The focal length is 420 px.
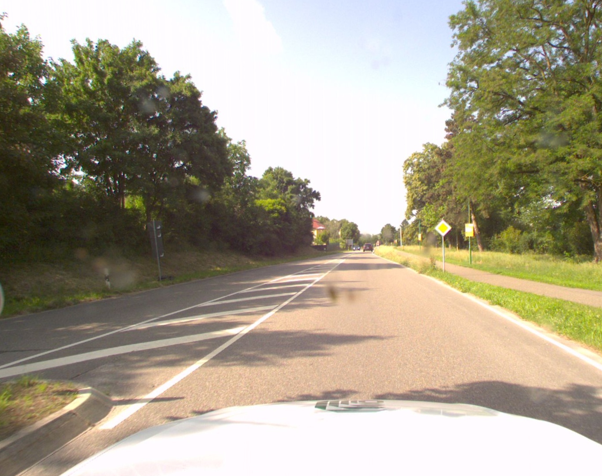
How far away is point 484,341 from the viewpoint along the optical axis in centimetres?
643

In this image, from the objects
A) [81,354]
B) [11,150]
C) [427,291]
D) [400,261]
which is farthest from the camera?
[400,261]

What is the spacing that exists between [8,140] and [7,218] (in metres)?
2.96

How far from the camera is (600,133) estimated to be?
21.9 meters

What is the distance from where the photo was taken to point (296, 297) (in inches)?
488

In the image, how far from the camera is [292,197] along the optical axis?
64700 millimetres

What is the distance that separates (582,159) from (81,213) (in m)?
25.4

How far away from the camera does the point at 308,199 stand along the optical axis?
66.4 meters

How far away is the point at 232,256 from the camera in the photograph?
37.9 metres

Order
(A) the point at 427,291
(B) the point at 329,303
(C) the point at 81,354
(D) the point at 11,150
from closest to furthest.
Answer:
(C) the point at 81,354 < (B) the point at 329,303 < (A) the point at 427,291 < (D) the point at 11,150

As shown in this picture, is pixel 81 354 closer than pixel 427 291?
Yes

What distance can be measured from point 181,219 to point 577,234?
29730 mm

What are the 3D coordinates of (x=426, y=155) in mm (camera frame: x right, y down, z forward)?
(21900, -14038, 71159)

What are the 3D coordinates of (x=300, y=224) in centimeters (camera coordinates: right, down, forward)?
(19, -180, 5905)

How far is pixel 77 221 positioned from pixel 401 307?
1885 centimetres

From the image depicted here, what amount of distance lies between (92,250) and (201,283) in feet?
23.0

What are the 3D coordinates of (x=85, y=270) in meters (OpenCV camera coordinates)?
(-9.88, 1.50, 20.72)

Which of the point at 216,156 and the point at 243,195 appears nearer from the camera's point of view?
the point at 216,156

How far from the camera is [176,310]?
11.0m

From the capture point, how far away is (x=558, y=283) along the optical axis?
47.3 ft

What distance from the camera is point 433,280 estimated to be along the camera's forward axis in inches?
690

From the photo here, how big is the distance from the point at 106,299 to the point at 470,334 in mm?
12576

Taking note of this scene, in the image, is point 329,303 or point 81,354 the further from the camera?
point 329,303
